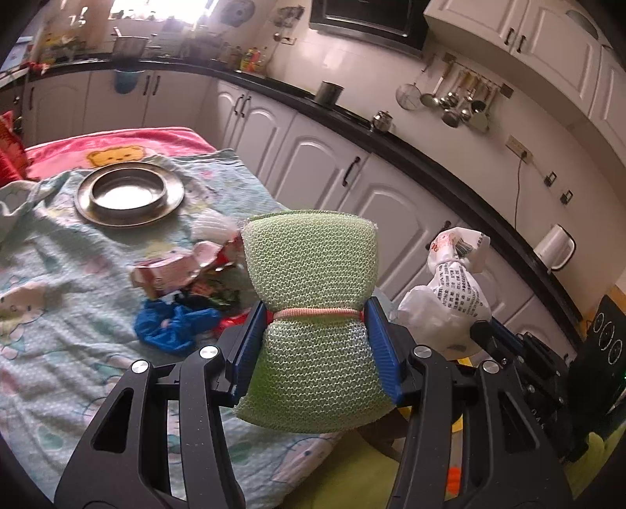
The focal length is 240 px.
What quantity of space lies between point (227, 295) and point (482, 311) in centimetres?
25.4

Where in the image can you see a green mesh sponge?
[310,274]

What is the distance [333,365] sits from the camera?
0.094 meters

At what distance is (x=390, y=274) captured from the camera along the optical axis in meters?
0.882

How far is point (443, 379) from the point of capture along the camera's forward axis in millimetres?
61

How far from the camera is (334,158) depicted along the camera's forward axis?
35.09 inches

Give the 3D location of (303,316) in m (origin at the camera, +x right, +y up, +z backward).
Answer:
(-0.004, -0.030, -0.106)

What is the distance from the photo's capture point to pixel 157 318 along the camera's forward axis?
186 millimetres

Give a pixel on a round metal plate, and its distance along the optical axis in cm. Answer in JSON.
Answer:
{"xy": [129, 194], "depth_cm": 30.2}

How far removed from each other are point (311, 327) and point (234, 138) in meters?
1.353

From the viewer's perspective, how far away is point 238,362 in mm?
75

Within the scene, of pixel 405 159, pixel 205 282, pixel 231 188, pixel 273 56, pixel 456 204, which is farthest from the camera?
pixel 273 56

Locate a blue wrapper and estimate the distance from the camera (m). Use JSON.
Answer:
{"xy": [172, 325], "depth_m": 0.189}

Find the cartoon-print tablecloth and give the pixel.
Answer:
(58, 274)

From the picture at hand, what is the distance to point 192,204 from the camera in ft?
1.192

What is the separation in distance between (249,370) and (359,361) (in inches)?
1.87

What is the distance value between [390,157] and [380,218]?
0.726ft

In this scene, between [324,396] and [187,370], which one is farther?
[324,396]

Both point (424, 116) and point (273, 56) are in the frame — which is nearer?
point (424, 116)

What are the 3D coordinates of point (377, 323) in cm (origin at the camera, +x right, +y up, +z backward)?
(2.8, -3.2, -9.7)

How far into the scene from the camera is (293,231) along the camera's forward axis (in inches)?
5.06
